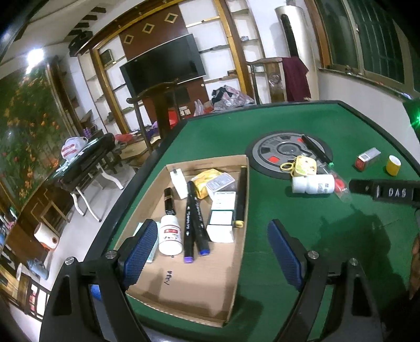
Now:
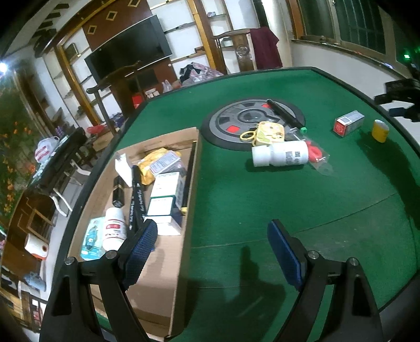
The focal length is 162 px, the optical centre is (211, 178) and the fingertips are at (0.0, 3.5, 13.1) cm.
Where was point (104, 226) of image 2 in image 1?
[162, 230]
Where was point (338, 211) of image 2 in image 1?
[354, 231]
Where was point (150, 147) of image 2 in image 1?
[200, 166]
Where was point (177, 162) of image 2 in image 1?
[232, 183]
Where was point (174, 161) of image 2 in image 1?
[230, 182]
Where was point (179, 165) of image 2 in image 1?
[232, 185]
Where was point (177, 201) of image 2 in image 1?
[234, 215]
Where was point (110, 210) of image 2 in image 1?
[166, 217]
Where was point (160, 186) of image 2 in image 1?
[220, 201]
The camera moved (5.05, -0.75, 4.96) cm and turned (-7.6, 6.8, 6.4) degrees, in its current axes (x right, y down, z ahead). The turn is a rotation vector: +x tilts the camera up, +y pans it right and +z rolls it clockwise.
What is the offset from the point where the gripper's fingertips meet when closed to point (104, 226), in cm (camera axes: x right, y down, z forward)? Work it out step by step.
Match in image 1: (162, 230)
Lens distortion: too large to triangulate
Depth ≈ 17.7 cm
Right of the camera ≈ -14.3 cm
Down from the camera ≈ 6.4 cm
From the fingertips = (right, down, depth) - fingertips = (-14.3, 6.4, 17.7) - (0.0, 3.5, 13.1) = (-14.3, 2.9, 4.6) cm
Between the fingers? no
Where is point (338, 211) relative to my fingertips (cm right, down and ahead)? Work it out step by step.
Match in image 1: (354, 231)
Lens distortion: too large to triangulate
Depth ≈ 14.8 cm
Right of the camera ≈ 15.4 cm
Down from the camera ≈ 4.0 cm
From the fingertips = (right, down, depth) - fingertips = (15.4, 4.0, 14.8) - (0.0, 3.5, 13.1) = (15.4, 0.5, 1.7) cm
Between the fingers? no
